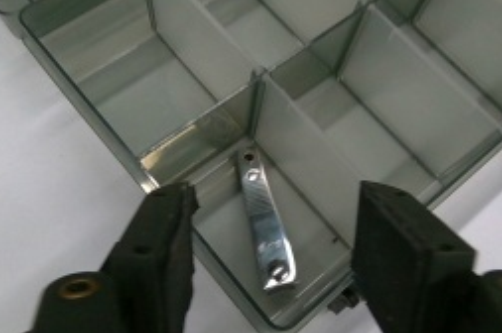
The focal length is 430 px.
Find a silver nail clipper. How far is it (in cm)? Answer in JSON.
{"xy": [272, 250], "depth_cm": 15.3}
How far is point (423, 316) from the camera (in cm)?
7.5
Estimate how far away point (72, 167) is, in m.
0.16
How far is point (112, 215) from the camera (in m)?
0.16
